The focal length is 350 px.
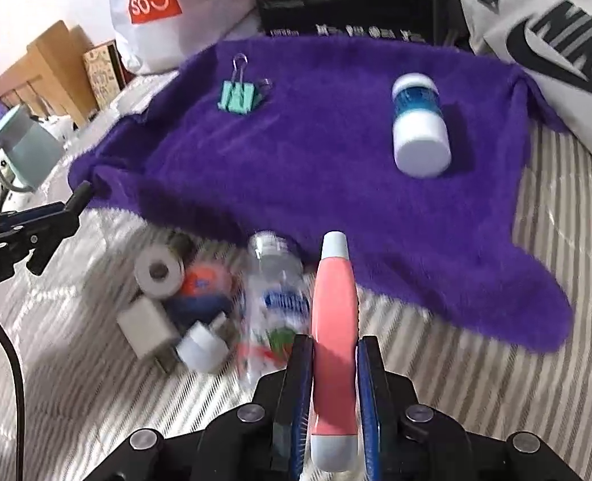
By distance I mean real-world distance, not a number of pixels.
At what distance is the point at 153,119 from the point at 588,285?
0.374 m

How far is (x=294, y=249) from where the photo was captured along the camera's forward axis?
7.29 inches

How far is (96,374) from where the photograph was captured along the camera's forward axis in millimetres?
201

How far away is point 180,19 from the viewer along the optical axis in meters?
0.334

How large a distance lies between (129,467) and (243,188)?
0.211 metres

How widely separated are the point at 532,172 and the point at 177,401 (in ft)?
0.900

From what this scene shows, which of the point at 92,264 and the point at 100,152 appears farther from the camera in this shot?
the point at 100,152

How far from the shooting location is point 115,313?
0.742 ft

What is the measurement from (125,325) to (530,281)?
215 mm

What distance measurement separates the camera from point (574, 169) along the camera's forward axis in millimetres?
192

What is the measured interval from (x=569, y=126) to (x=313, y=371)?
0.823 feet

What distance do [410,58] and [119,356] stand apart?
0.322 metres

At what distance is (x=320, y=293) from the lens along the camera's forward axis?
12.3 centimetres

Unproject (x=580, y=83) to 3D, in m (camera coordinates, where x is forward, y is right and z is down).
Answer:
(0.156, 0.183, -0.109)

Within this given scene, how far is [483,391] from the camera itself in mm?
140

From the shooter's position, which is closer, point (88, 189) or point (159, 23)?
point (88, 189)

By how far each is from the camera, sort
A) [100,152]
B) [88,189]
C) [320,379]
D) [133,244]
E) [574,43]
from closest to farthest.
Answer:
[320,379]
[574,43]
[88,189]
[133,244]
[100,152]

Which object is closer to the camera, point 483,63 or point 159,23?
point 483,63

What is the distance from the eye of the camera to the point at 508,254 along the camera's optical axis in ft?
0.443

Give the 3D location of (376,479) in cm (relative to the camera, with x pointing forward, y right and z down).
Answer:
(6.2, 1.6, 5.2)

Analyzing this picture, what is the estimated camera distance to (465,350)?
153 millimetres

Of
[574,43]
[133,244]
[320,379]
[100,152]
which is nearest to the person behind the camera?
[320,379]

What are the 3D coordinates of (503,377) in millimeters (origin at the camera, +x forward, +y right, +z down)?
(140, 101, 67)
